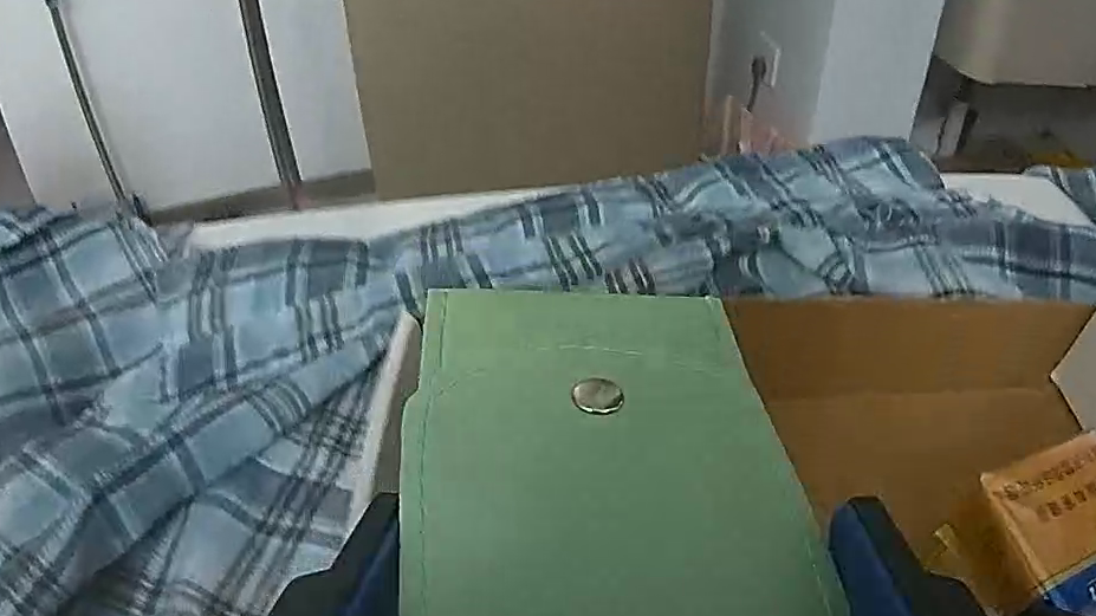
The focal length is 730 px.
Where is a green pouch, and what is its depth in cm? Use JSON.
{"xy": [643, 544], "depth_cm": 11.3}
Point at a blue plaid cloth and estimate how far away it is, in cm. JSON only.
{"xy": [105, 438], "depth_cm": 19.5}
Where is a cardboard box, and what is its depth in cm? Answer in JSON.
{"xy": [894, 401], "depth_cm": 23.9}
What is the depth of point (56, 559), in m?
0.150
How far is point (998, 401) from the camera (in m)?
0.241
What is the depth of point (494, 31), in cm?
93.9
